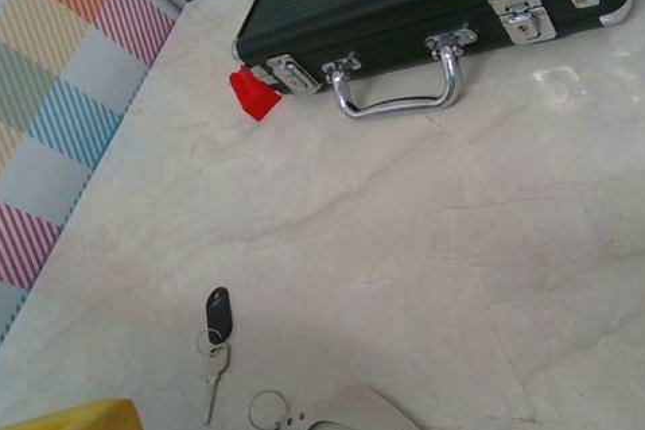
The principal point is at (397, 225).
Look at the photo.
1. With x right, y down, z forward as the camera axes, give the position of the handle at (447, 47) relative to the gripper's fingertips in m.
0.029, -0.145, 0.233
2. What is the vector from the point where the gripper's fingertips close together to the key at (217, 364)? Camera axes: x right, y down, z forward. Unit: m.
-0.126, 0.061, 0.271
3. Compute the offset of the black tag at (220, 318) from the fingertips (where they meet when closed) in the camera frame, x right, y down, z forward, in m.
-0.130, 0.032, 0.289
